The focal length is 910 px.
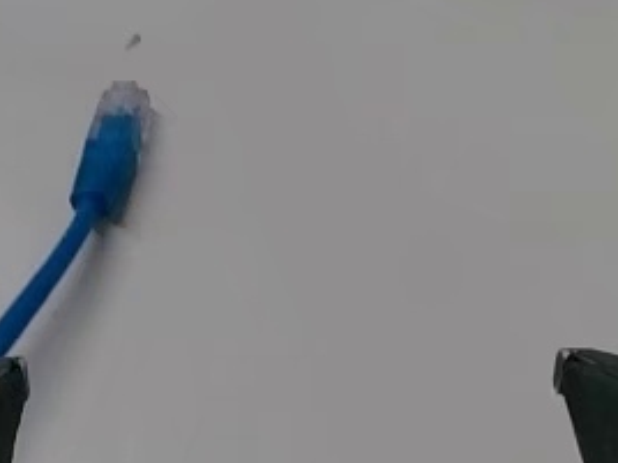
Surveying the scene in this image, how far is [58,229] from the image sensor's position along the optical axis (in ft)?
0.653

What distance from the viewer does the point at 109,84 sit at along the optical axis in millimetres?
233

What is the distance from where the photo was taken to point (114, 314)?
0.605ft

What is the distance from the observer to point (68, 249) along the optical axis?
0.183 metres

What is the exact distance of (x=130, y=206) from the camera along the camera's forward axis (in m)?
0.206

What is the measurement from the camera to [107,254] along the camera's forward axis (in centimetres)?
19.6

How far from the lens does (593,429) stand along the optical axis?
100mm
